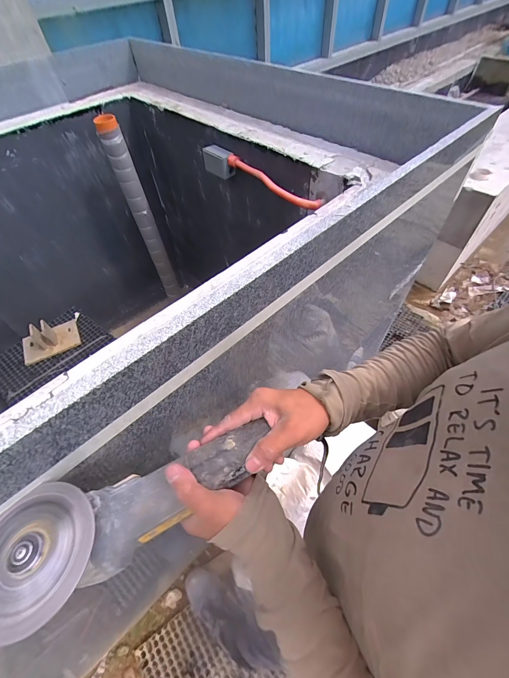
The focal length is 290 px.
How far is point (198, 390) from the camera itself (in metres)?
0.386

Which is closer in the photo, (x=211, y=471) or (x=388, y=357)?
(x=211, y=471)

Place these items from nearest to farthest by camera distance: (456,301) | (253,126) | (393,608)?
1. (393,608)
2. (253,126)
3. (456,301)

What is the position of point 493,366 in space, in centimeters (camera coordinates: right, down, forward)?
(19.6, 2.2, 24.0)

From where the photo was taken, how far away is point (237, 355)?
40.4 centimetres

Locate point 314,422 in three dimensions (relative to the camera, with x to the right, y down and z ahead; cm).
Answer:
(6.4, 8.8, 30.7)

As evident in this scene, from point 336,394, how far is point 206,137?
1.046 m

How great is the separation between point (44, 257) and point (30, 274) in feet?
0.338

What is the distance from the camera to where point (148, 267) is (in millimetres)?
1824

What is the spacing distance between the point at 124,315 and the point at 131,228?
1.777ft

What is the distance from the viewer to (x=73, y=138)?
3.812 feet

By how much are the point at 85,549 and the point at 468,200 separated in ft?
6.719

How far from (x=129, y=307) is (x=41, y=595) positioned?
70.74 inches

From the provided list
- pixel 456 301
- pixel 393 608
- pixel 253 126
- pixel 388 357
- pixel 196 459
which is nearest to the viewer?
pixel 393 608

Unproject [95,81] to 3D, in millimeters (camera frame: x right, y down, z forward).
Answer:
(-643, -1039, 1176)

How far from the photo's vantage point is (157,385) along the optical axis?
12.41 inches

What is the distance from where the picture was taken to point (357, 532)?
0.258 metres

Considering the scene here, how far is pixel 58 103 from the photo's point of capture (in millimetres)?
1129

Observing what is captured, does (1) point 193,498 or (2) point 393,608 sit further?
(1) point 193,498

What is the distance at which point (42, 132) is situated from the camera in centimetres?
107.8

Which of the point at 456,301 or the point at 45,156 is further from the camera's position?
the point at 456,301

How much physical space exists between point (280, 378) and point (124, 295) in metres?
1.111

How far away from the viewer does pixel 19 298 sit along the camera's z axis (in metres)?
1.405
